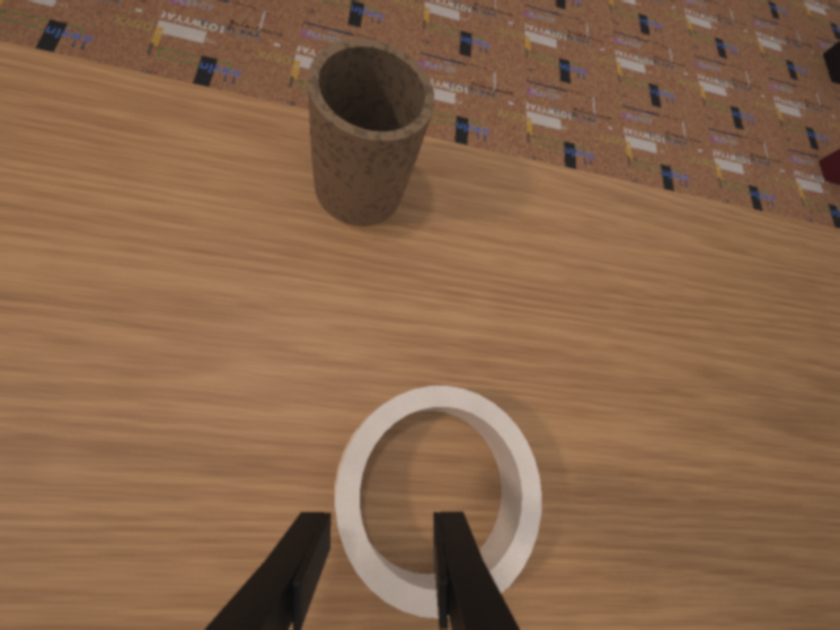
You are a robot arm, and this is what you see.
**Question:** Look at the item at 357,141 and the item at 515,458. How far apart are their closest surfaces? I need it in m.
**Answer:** 0.100

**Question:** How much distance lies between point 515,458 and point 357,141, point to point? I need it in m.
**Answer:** 0.161

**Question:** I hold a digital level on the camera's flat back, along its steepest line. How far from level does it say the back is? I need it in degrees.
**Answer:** 22

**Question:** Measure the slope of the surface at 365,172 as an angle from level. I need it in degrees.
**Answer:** 89

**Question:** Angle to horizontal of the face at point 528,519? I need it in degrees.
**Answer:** 1

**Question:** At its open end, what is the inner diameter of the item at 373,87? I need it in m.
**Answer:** 0.047

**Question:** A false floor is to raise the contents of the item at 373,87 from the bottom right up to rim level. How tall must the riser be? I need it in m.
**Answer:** 0.073

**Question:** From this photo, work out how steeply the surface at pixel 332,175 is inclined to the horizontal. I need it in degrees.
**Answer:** 89

